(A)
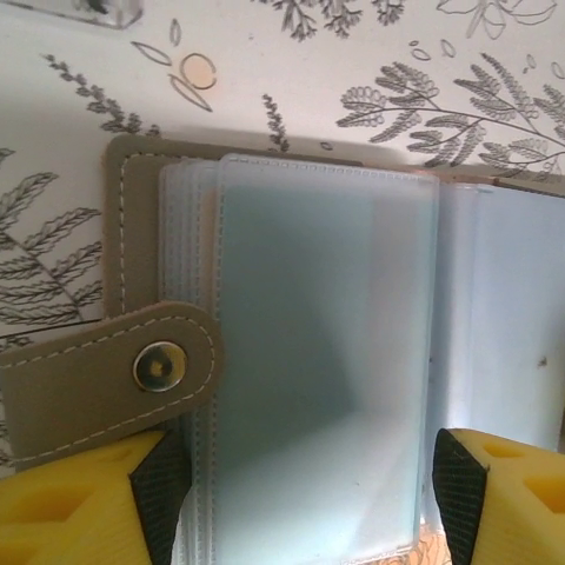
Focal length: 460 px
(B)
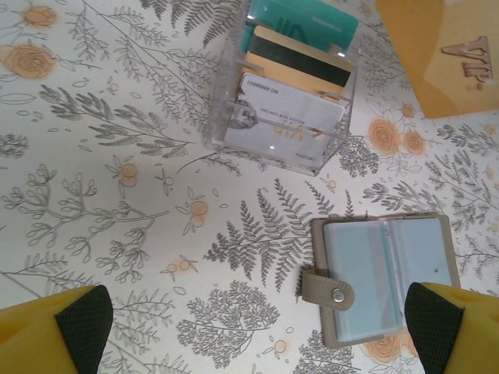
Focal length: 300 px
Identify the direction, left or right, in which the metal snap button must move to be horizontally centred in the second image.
Left
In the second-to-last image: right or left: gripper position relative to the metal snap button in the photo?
Right
